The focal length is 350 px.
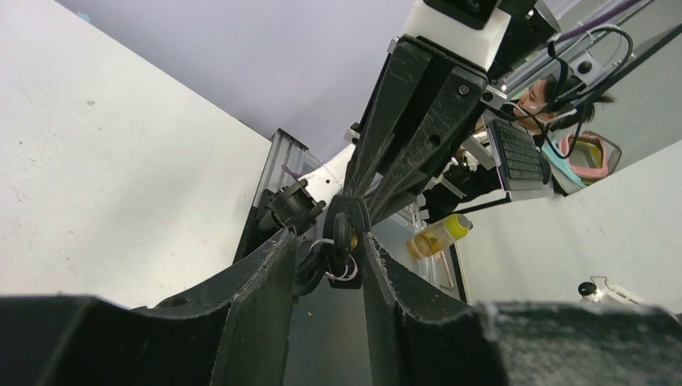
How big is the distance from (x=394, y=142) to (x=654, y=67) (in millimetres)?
3114

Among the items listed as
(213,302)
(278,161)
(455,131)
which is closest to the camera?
(213,302)

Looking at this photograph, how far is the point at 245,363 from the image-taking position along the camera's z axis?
0.077 m

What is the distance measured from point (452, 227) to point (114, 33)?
88.1cm

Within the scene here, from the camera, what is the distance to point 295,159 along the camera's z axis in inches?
33.55

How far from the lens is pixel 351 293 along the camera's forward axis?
2.441 feet

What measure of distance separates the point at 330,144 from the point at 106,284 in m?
0.579

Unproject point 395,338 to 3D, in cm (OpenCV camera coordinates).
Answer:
(0.9, 2.3, 5.6)

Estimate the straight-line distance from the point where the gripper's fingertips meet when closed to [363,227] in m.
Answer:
0.020

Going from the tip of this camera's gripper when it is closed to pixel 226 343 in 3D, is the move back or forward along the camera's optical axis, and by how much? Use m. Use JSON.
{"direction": "back", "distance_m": 0.085}

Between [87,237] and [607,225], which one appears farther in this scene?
[607,225]

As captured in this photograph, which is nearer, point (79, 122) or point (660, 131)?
point (79, 122)

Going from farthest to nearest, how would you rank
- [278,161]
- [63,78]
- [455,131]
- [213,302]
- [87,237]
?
1. [278,161]
2. [63,78]
3. [87,237]
4. [455,131]
5. [213,302]

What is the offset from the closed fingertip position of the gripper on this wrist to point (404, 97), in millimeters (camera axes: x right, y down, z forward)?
(45, -77, 61)

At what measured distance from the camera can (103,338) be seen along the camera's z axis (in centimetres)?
3.7

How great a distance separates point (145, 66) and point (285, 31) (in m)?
0.288

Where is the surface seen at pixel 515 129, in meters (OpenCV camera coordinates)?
(0.399, -0.154, 0.781)

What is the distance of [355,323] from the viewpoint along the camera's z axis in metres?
0.707

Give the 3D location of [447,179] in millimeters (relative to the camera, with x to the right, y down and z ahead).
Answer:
(469, -76, 1504)

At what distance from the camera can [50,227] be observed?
442 millimetres

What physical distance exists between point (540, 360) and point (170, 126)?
28.54 inches

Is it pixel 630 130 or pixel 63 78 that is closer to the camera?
pixel 63 78

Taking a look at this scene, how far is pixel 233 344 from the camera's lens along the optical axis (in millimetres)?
68

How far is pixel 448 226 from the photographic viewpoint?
895 mm

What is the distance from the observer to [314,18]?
681mm

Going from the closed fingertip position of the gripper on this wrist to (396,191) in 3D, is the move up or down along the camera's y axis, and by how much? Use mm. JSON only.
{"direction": "up", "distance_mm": 20}

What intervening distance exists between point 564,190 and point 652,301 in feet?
2.743
